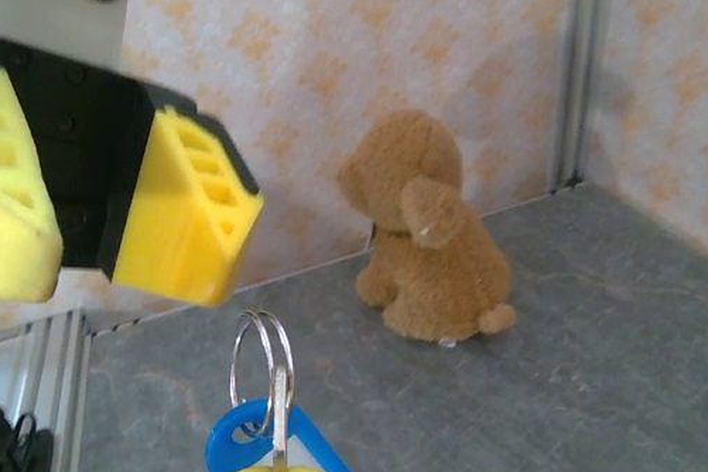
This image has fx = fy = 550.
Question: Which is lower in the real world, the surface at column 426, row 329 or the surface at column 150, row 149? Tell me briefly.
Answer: The surface at column 426, row 329 is lower.

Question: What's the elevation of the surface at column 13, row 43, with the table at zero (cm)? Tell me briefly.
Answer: It's 40.9 cm up.

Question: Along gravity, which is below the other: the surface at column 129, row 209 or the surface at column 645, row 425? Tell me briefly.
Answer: It's the surface at column 645, row 425.

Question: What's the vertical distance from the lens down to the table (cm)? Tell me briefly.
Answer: The camera is at 43.4 cm.

